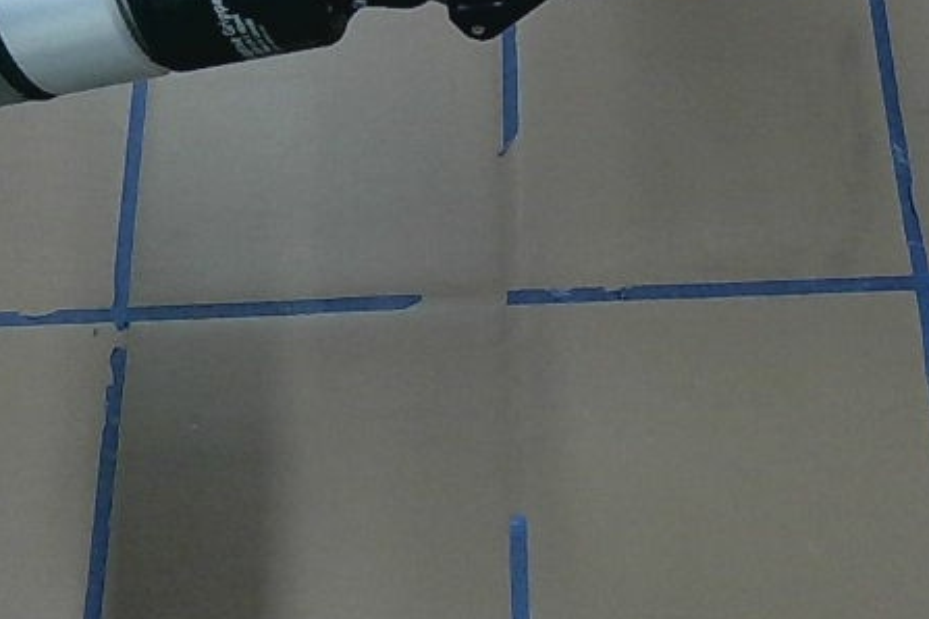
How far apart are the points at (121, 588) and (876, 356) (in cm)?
45.9
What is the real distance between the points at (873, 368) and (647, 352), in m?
0.133
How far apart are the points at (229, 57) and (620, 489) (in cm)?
43.3
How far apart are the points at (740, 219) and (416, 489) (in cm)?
26.2
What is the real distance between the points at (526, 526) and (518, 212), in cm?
20.2
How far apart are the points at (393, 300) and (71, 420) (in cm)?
20.6
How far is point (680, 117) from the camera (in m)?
0.934
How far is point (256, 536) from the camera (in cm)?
83.1
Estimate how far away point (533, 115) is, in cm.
94.0
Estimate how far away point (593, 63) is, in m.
0.950
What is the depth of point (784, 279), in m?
0.877
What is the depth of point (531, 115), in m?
0.940
